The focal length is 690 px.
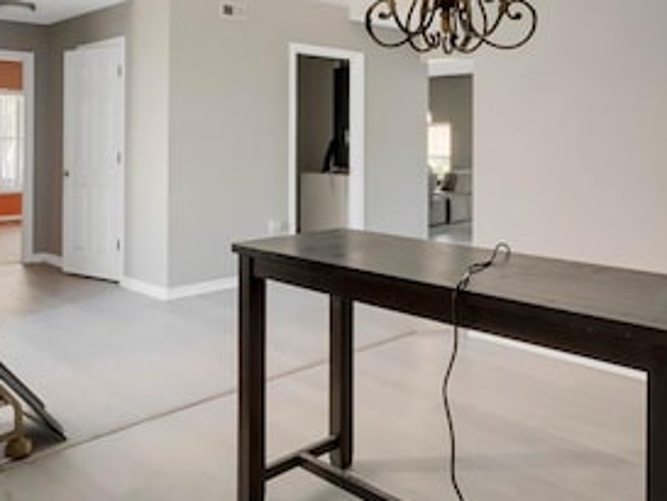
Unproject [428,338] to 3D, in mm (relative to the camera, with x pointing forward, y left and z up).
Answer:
(4377, -613, -522)

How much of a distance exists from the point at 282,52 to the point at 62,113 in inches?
88.5

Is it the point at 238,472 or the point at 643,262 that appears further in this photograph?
the point at 643,262

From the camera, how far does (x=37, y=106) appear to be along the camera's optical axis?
22.5 feet

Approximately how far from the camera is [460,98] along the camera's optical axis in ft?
38.2

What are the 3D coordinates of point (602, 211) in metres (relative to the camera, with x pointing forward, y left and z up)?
(3.58, -1.45, 0.21)

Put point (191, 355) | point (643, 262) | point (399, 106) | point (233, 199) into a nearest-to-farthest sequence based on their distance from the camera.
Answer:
point (643, 262) → point (191, 355) → point (233, 199) → point (399, 106)

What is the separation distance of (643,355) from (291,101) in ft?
15.9

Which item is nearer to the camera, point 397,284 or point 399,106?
point 397,284

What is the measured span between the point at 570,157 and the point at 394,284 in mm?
2194

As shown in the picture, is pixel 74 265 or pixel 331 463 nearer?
pixel 331 463

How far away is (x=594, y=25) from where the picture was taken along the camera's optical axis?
11.3 ft

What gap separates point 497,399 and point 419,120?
4116mm

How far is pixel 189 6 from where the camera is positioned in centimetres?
519

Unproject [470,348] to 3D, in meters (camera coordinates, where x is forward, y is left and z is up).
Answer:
(4.16, -0.83, -0.56)

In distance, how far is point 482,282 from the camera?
180 centimetres

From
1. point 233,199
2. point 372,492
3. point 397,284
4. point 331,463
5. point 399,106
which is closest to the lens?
point 397,284

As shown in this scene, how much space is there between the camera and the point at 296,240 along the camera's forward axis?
249 centimetres

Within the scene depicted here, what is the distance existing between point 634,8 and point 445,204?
6189mm

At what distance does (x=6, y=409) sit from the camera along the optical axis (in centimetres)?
356

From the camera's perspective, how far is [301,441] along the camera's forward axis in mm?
3030

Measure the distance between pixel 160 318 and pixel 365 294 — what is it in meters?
3.18

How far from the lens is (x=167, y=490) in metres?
2.69
